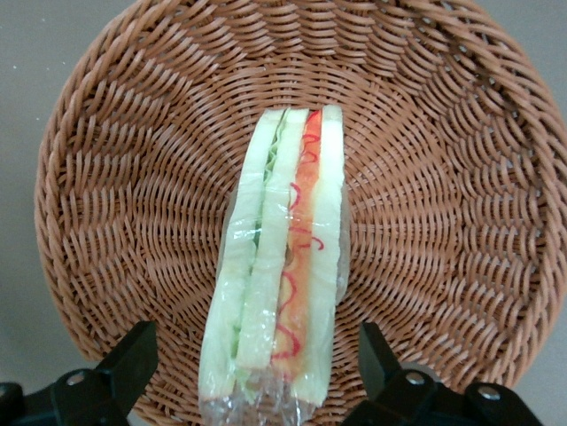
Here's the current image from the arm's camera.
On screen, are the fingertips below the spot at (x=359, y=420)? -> No.
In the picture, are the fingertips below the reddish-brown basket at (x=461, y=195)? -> Yes.
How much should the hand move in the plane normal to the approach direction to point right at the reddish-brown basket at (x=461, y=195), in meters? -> The sideways and vertical offset from the gripper's axis to the reddish-brown basket at (x=461, y=195) is 0.123 m to the right and 0.057 m up.
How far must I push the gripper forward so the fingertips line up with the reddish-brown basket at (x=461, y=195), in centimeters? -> Around 6.1 cm to go.
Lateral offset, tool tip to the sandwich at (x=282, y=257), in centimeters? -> Best guess: 1.1 cm to the right.
